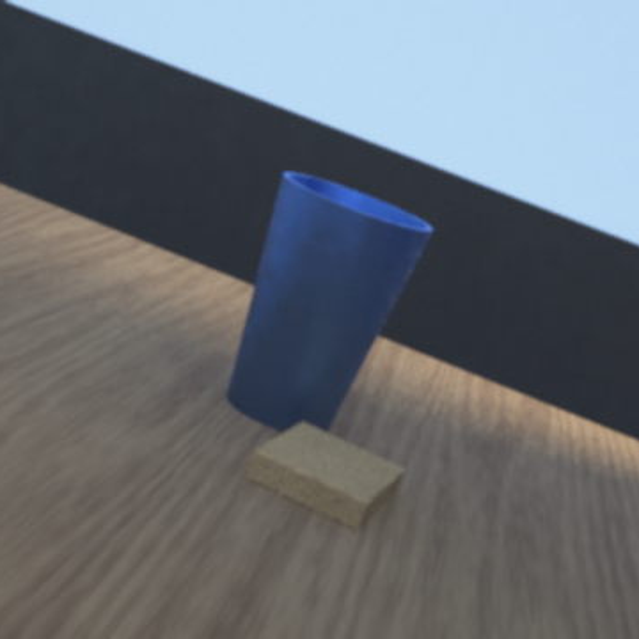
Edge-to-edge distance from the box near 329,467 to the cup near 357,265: 15 millimetres
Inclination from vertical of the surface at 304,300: 6 deg
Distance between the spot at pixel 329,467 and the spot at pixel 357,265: 99 millimetres
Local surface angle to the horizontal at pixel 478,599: 0 deg
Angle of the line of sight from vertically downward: 78 deg
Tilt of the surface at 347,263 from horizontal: 84 deg
